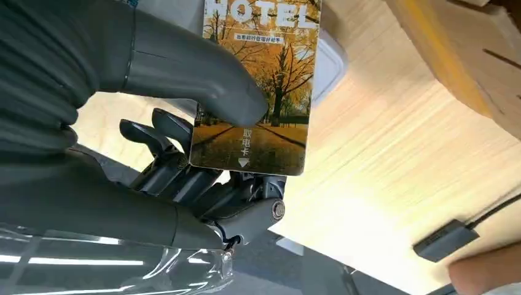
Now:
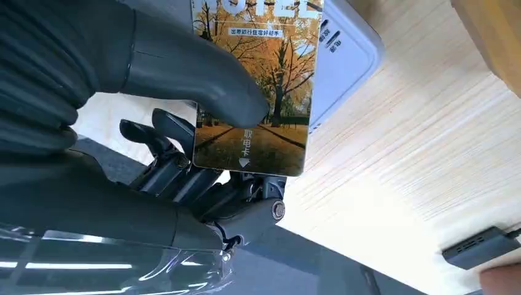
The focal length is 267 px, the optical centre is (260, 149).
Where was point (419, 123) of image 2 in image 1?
[382, 126]
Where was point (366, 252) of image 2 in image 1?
[345, 251]
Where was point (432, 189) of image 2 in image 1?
[398, 186]
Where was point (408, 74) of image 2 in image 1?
[370, 82]
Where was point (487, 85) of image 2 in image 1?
[434, 92]
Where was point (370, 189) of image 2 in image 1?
[344, 188]
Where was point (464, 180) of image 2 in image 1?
[424, 177]
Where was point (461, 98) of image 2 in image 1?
[415, 103]
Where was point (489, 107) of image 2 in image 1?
[438, 110]
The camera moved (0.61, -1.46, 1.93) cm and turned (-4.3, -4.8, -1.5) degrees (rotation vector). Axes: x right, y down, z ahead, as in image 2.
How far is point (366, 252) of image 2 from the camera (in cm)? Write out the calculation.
In image 1: (345, 251)
Lens distortion: small
Without the rotation = (345, 251) rotated by (4.3, 4.8, 1.5) degrees = (365, 234)
Shift in y = 234 − 252 = -18 px
Pixels from centre = 234 − 149 = 85 px
Depth = (focal length × move down − pixels from centre × move ahead) ÷ shift = (267 × (-1.46) − 85 × 1.93) ÷ (-18) = (-389.82 − 164.05) ÷ (-18) = -553.87 ÷ (-18) = 30.8 cm
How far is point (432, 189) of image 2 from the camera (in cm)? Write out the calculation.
In image 1: (398, 186)
Lens distortion: small
Without the rotation = (398, 186) rotated by (4.3, 4.8, 1.5) degrees = (426, 171)
Shift in y = 171 − 189 = -18 px
Pixels from centre = 171 − 149 = 22 px
Depth = (focal length × move down − pixels from centre × move ahead) ÷ shift = (267 × (-1.46) − 22 × 1.93) ÷ (-18) = (-389.82 − 42.46) ÷ (-18) = -432.28 ÷ (-18) = 24.0 cm
